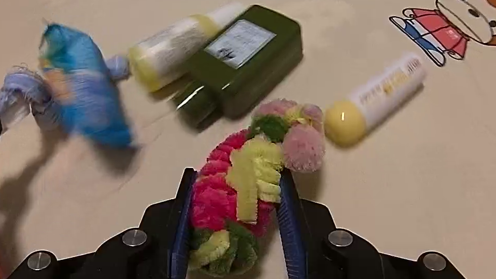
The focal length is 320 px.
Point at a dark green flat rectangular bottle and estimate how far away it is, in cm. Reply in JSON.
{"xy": [242, 64], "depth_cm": 16.2}
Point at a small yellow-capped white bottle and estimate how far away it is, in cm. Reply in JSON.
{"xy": [178, 51], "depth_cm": 17.9}
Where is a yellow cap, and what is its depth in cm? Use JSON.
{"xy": [345, 123], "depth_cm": 14.0}
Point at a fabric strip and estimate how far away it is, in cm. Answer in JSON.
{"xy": [19, 92], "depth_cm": 14.8}
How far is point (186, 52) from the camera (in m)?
0.18
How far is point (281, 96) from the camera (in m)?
0.17
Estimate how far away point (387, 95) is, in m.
0.14
